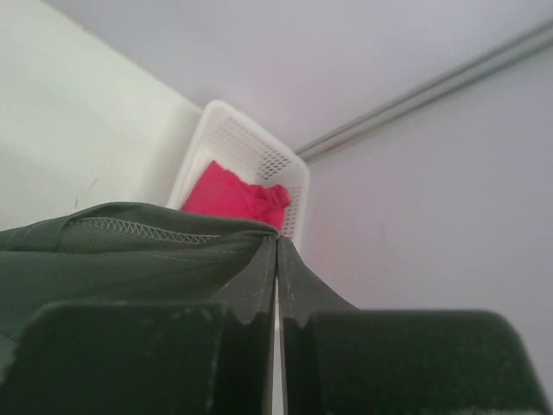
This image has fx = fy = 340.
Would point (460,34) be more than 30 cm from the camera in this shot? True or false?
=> true
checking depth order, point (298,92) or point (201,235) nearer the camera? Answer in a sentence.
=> Of point (298,92) and point (201,235), the shallower in depth is point (201,235).
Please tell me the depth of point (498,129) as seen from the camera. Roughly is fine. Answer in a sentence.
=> The depth at point (498,129) is 45 cm.
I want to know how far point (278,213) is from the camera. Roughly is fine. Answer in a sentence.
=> The range from the camera to point (278,213) is 70 cm.
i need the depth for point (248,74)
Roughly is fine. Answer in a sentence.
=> In camera coordinates, point (248,74) has a depth of 60 cm.
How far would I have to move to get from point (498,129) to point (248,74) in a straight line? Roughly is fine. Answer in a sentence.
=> Point (498,129) and point (248,74) are 40 cm apart.
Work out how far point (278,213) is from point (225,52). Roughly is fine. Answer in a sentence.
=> The segment joining point (278,213) and point (225,52) has a length of 31 cm.
